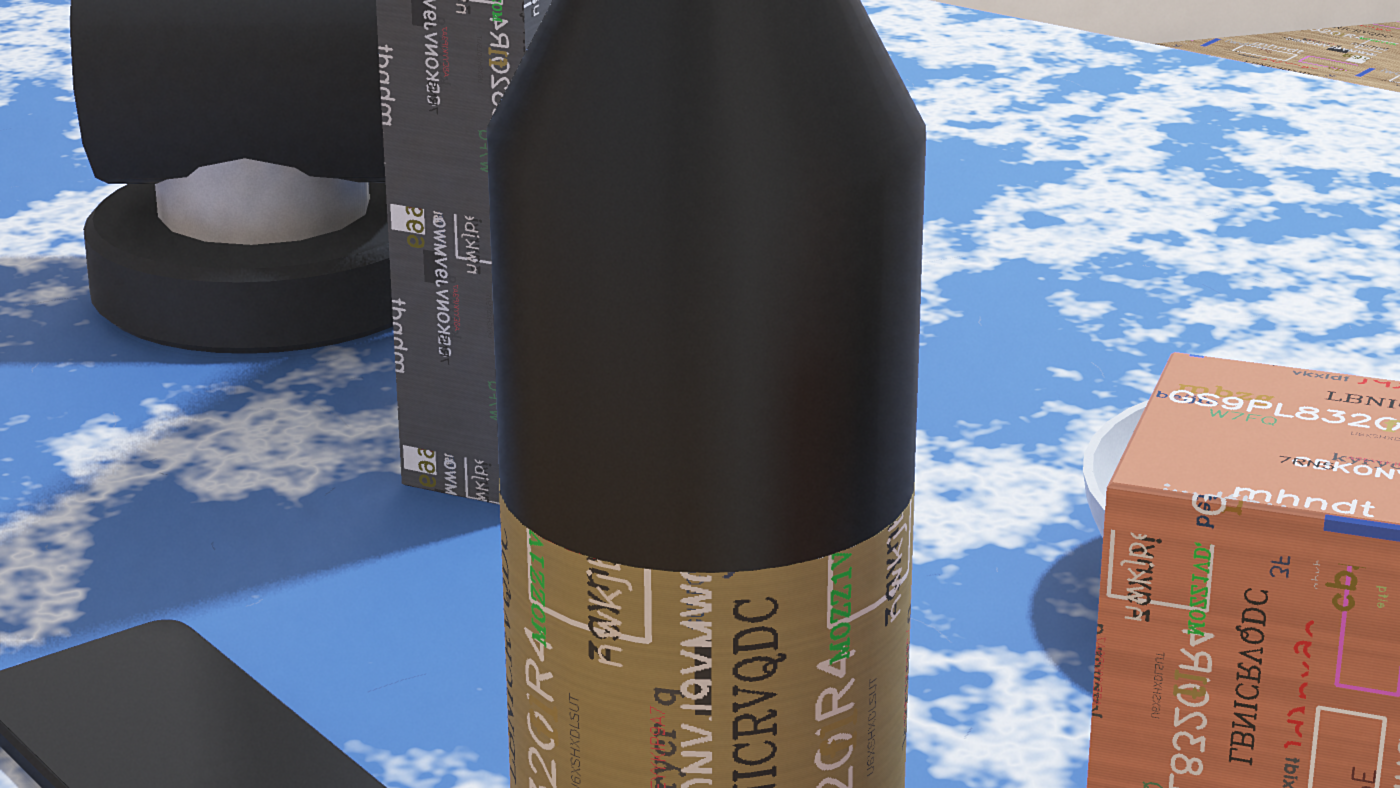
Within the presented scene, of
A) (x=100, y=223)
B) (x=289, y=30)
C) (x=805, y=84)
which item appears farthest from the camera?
(x=100, y=223)

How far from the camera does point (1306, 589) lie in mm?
426

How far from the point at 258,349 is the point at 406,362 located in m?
0.143

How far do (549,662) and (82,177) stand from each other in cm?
72.4

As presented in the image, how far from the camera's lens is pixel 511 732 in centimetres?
57.5

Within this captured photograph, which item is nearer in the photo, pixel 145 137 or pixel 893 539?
pixel 893 539

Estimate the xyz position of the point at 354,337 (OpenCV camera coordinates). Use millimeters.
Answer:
(-134, -22, 1031)

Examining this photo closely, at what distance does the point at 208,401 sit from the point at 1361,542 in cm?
62.9

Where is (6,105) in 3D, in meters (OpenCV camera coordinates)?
(-0.342, -0.142, 1.307)

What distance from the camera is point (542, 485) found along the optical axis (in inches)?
20.90

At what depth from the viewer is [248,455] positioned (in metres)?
0.936

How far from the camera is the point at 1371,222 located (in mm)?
1150

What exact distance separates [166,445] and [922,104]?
49.6cm

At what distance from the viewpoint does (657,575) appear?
1.718ft

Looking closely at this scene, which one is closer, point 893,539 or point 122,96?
point 893,539

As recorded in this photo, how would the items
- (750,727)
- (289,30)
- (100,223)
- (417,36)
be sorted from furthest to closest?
(100,223), (289,30), (417,36), (750,727)

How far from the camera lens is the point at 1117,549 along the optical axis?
0.434 metres

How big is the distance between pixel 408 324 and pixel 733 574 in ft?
1.257

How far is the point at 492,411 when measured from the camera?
88.5 cm

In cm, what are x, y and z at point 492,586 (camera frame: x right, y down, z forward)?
(-6.6, 6.1, 84.6)

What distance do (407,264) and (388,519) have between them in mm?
86

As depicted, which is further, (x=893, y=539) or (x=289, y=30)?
(x=289, y=30)

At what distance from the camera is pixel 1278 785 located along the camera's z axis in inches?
17.36
